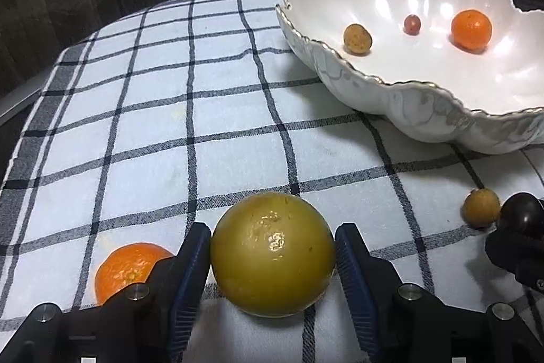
Q: If a tool must reach the yellow fruit at x=480, y=209 from the side not facing the yellow-green round fruit at x=272, y=242, is that left or right, from the camera's view?
A: right
Q: Would pulling the yellow fruit at x=480, y=209 toward the yellow-green round fruit at x=272, y=242 mean dragging it to the right in the image?
A: no
